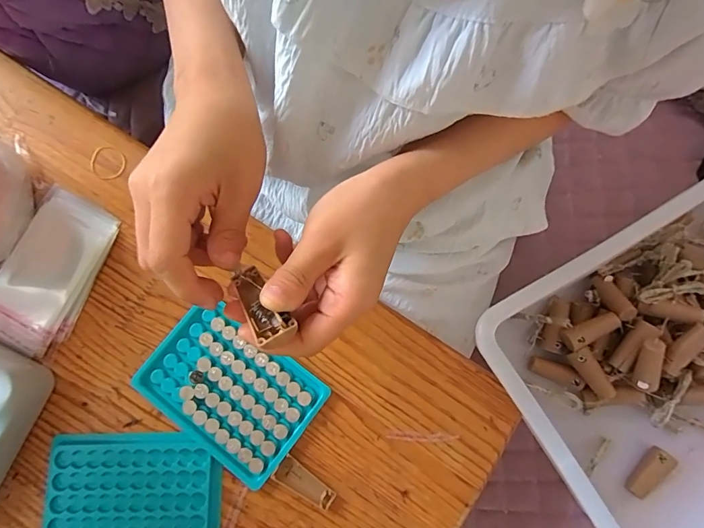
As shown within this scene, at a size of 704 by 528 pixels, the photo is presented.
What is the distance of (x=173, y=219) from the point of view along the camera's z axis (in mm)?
191

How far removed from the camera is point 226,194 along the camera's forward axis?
0.216 meters

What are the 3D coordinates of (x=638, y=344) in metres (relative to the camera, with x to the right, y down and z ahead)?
(0.259, 0.073, 0.390)

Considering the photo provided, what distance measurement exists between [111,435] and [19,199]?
7.94 inches

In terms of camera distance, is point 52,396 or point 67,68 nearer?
point 52,396

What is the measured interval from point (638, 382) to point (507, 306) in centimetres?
15.4

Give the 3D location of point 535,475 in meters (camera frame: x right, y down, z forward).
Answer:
(0.183, 0.212, 0.424)

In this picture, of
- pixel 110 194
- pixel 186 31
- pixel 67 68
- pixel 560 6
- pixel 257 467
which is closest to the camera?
pixel 560 6

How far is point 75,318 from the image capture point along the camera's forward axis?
0.334m

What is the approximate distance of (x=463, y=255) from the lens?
36.5 centimetres

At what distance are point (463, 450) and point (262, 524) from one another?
168 mm

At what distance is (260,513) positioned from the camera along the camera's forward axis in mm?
320

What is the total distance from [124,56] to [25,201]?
0.199 meters

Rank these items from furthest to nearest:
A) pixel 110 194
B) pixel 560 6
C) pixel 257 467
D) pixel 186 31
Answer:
1. pixel 110 194
2. pixel 257 467
3. pixel 186 31
4. pixel 560 6

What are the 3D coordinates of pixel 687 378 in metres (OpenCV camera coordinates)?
(0.312, 0.107, 0.403)

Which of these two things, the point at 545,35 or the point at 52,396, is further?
the point at 52,396

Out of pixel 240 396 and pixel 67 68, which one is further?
pixel 67 68

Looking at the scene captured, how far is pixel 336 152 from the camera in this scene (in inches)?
10.10

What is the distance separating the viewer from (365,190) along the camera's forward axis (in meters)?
0.217

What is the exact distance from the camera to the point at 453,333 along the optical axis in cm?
41.3

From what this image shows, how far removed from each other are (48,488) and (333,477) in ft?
0.710

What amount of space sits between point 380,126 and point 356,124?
0.62 inches

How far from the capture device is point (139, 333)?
33.8cm
